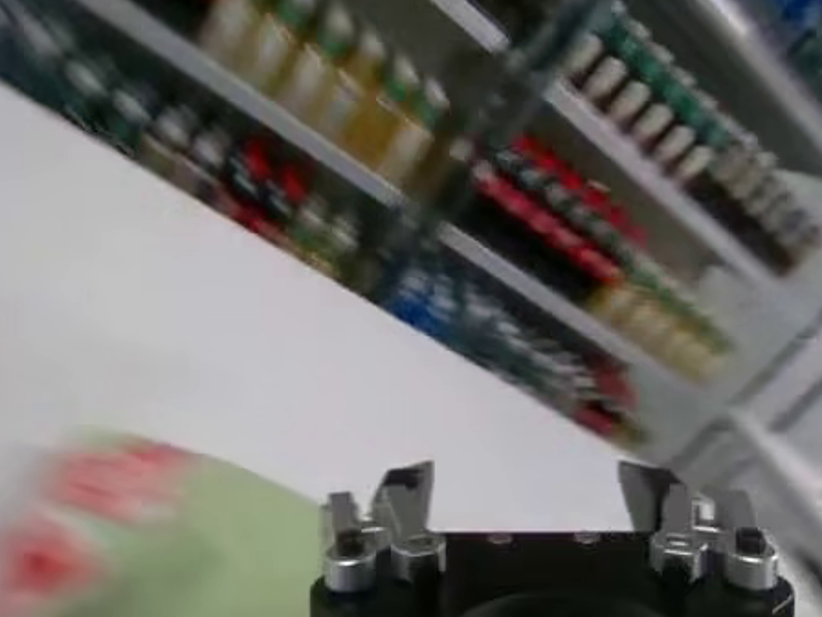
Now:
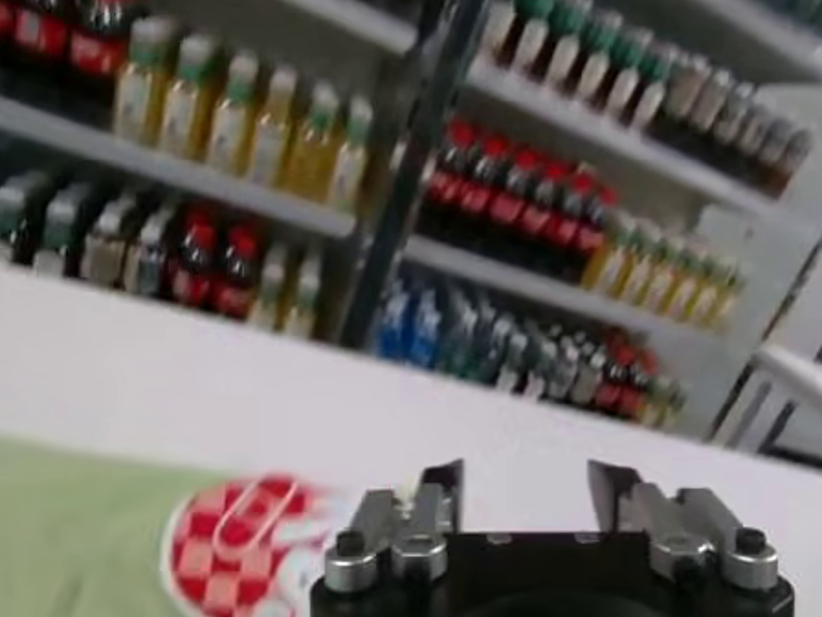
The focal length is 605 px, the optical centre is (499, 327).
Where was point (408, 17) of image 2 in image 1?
[503, 22]
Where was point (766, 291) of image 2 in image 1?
[748, 359]
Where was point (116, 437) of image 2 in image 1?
[247, 354]
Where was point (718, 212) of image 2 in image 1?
[724, 275]
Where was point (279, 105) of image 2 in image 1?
[363, 69]
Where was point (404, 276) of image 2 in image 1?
[429, 258]
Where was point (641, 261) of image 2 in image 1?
[647, 303]
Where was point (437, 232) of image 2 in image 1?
[473, 226]
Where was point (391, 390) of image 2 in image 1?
[447, 369]
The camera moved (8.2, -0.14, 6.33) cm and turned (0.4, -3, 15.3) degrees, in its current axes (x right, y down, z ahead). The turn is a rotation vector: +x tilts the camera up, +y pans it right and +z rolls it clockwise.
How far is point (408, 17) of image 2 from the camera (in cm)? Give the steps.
Same point in image 1: (503, 22)
Lens distortion: small
Corrected for the turn = (503, 22) rotated by (-0.4, 3, -15.3) degrees = (455, 33)
Parallax in x = 455 - 408 = 47 px
Pixels from centre = 455 - 499 = -44 px
Depth = (focal length * move right - pixels from centre * move ahead) / parallax = (605 * 8.2 - (-44) * 6.33) / 47 = (4961 - (-278.52)) / 47 = 5239.52 / 47 = 111.5 cm
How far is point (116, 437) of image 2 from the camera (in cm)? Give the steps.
Same point in image 1: (247, 354)
Lens distortion: small
Corrected for the turn = (247, 354) rotated by (-0.4, 3, -15.3) degrees = (299, 418)
Parallax in x = 299 - 116 = 183 px
Pixels from centre = 299 - 499 = -200 px
Depth = (focal length * move right - pixels from centre * move ahead) / parallax = (605 * 8.2 - (-200) * 6.33) / 183 = (4961 - (-1266)) / 183 = 6227 / 183 = 34.0 cm
